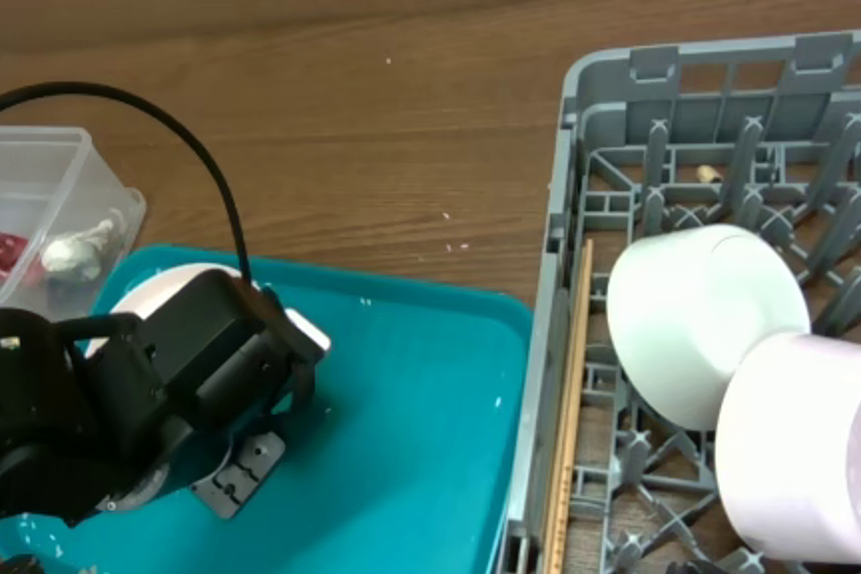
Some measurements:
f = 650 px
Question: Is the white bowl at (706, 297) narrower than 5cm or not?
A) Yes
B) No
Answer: B)

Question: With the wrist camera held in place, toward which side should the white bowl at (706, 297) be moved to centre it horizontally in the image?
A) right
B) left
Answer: B)

